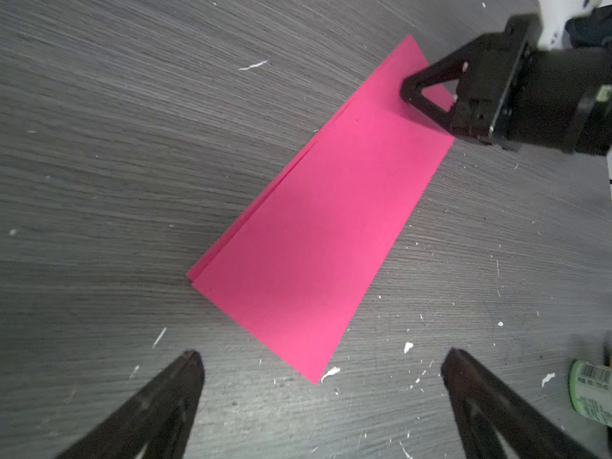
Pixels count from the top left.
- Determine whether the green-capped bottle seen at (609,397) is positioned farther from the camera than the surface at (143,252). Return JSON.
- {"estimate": true}
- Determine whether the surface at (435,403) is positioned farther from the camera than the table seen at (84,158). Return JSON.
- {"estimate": true}
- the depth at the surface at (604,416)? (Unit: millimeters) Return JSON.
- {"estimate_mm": 297}
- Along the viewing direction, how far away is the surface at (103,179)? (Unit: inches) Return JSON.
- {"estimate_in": 5.5}
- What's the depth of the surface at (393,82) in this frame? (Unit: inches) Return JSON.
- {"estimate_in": 9.5}
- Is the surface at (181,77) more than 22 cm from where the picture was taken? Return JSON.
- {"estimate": false}
